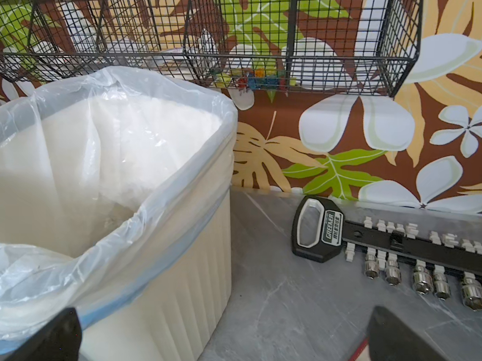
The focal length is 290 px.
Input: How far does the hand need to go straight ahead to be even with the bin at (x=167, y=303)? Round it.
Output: 11 cm
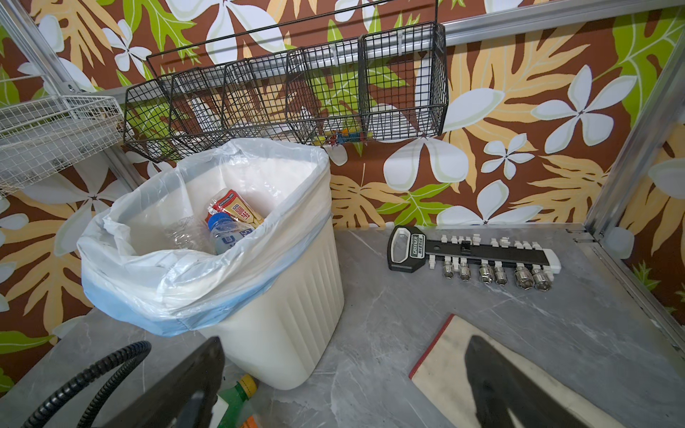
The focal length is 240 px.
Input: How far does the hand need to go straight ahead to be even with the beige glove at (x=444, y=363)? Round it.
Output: 17 cm
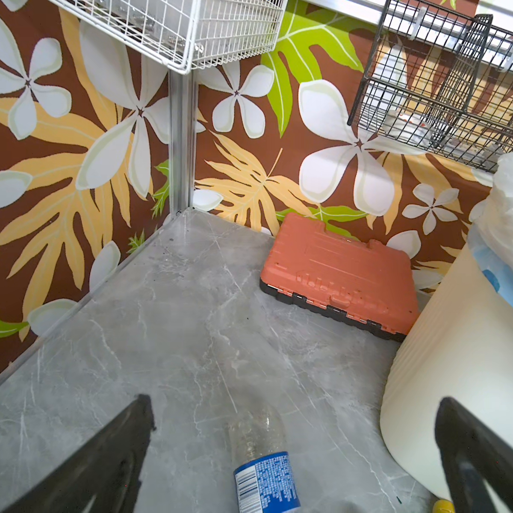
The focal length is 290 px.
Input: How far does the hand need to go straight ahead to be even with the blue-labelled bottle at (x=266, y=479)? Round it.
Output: 8 cm
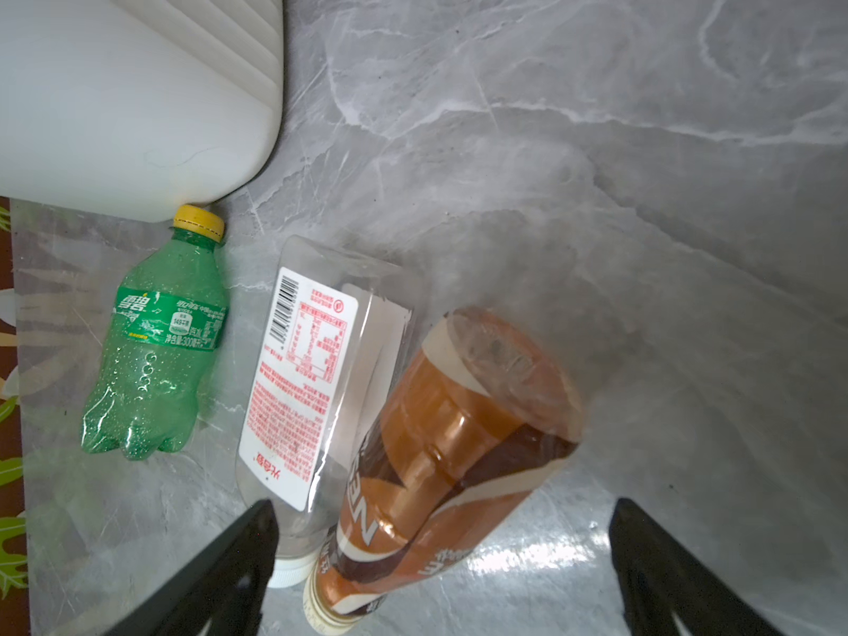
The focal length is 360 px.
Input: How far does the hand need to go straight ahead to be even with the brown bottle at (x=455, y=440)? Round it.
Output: 1 cm
